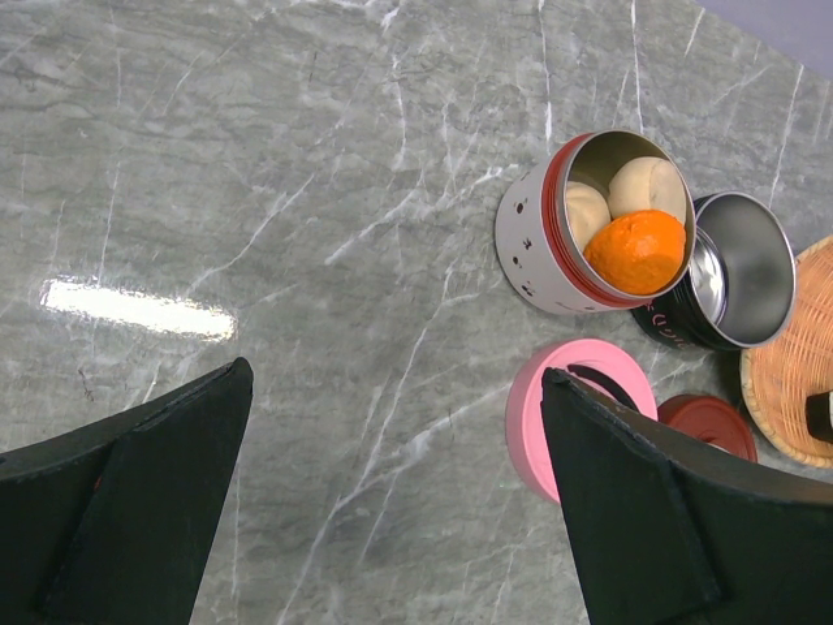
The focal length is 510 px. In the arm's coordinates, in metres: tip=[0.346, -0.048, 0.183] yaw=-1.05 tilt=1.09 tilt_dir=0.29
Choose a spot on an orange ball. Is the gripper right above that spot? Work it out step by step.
Orange ball: at (638, 250)
Spot straight below the gripper: (292, 386)
Error right in the image ≈ 0.179 m
Error up in the image ≈ 0.081 m
Image right, in the arm's axes = (cos(yaw), sin(yaw)) = (cos(-1.05), sin(-1.05)) = (0.498, -0.867)
Image up, in the arm's axes = (-sin(yaw), cos(yaw)) = (0.867, 0.498)
Move = error right * image right + error up * image up = 0.179 * (0.498, -0.867) + 0.081 * (0.867, 0.498) = (0.159, -0.115) m
Goal = tip + move = (0.346, -0.048) + (0.159, -0.115) = (0.505, -0.163) m
Length of the move = sqrt(0.159^2 + (-0.115)^2) = 0.196 m
Lined up (within 0.02 m)? 0.196 >= 0.02, so no
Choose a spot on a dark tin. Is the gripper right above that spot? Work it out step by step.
Dark tin: at (737, 267)
Spot straight below the gripper: (292, 386)
Error right in the image ≈ 0.362 m
Error up in the image ≈ 0.107 m
Image right, in the arm's axes = (cos(yaw), sin(yaw)) = (cos(-1.05), sin(-1.05)) = (0.498, -0.867)
Image up, in the arm's axes = (-sin(yaw), cos(yaw)) = (0.867, 0.498)
Move = error right * image right + error up * image up = 0.362 * (0.498, -0.867) + 0.107 * (0.867, 0.498) = (0.273, -0.261) m
Goal = tip + move = (0.346, -0.048) + (0.273, -0.261) = (0.619, -0.309) m
Length of the move = sqrt(0.273^2 + (-0.261)^2) = 0.378 m
Lined up (within 0.02 m)? 0.378 >= 0.02, so no
